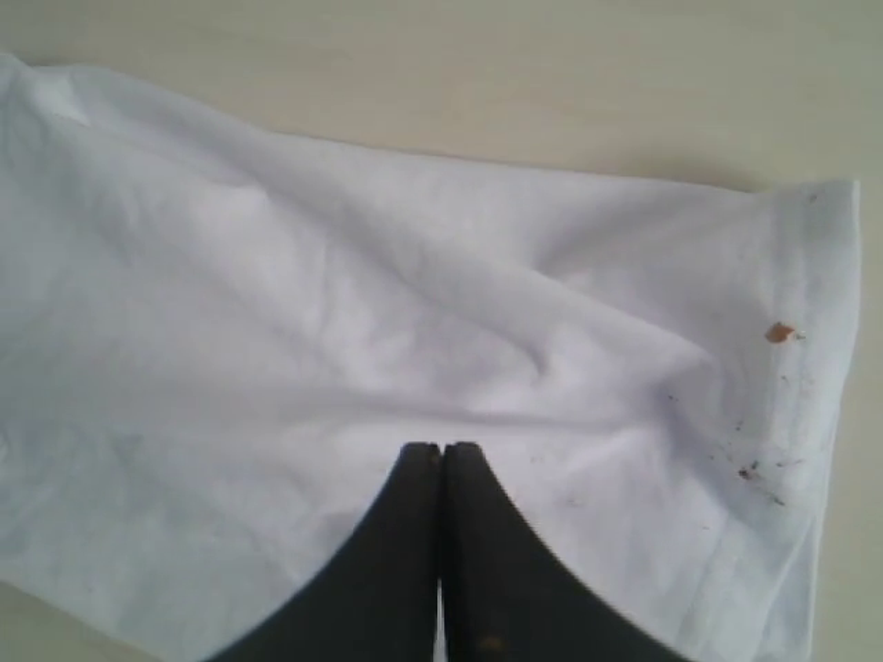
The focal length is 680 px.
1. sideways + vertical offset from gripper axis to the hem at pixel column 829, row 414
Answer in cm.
12.8 cm right / 3.9 cm down
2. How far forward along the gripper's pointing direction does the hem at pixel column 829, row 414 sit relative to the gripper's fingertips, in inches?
3.7 in
